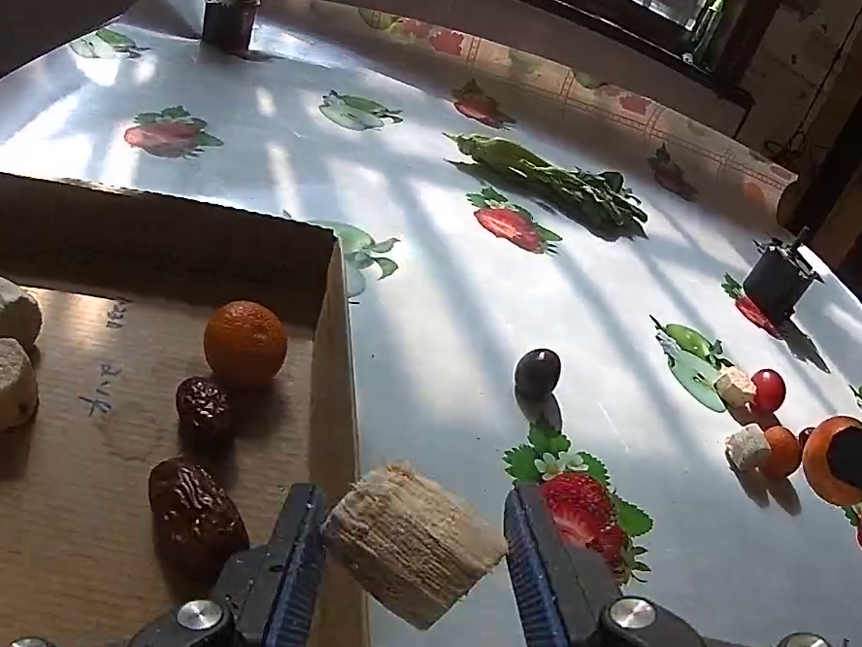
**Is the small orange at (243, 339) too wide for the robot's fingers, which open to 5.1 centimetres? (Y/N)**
N

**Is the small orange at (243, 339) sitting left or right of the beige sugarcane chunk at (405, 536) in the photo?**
left

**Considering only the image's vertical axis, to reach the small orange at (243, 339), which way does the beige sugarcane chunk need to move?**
up

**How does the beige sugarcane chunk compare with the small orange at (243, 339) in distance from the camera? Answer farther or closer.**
closer

